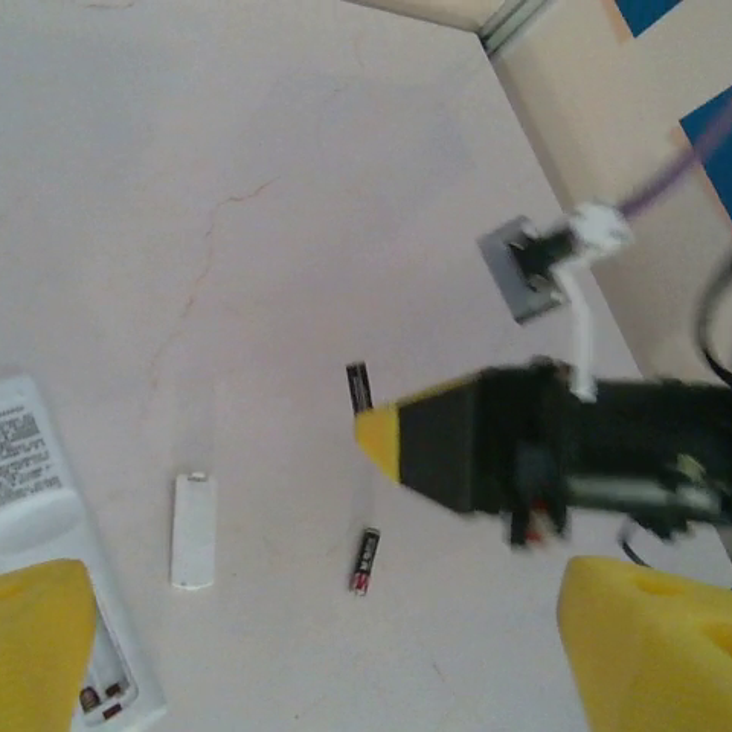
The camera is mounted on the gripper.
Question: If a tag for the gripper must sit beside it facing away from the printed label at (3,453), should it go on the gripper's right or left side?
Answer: Right.

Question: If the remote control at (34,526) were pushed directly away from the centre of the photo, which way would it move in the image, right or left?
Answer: Left.

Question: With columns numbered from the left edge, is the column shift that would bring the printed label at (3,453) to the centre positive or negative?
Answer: Positive.

